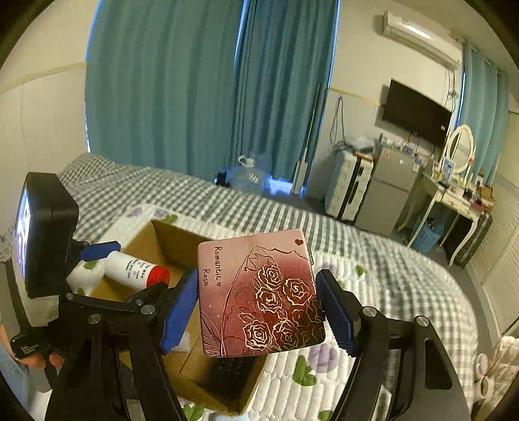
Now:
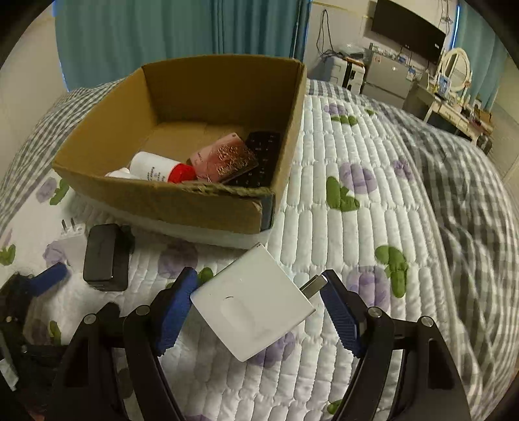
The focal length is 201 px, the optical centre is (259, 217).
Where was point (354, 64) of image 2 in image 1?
[363, 159]
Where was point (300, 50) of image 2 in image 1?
[314, 139]
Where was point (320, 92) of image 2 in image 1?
[318, 242]
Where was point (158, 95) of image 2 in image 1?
[167, 247]
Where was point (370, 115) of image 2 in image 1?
[359, 275]
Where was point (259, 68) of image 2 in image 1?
hidden
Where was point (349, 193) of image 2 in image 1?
[312, 371]
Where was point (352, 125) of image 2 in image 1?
hidden
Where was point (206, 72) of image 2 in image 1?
hidden
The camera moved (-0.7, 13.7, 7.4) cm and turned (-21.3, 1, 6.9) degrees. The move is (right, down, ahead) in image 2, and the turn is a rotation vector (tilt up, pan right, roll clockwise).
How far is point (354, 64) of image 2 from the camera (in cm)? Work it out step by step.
Match in image 1: (363, 159)
Lens distortion: too large to triangulate
Depth by eye: about 105.0 cm
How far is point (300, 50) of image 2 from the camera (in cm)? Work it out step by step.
Match in image 1: (314, 139)
Lens distortion: too large to triangulate
Depth by eye: about 138.6 cm
